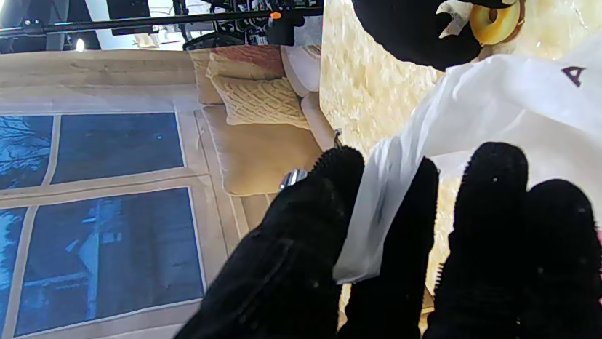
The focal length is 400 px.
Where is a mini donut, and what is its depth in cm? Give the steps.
Pixel: (493, 31)
Edge pixels: (471, 26), (519, 20)
Size in pixels = √((519 − 471)² + (26 − 20)²) = 48 px
Real size ≈ 4.2 cm
Depth = focal length × real size ÷ size in pixels = 400 × 4.2 ÷ 48 = 35.0 cm
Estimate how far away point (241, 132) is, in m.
0.853
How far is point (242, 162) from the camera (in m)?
0.759
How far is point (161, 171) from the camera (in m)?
0.714
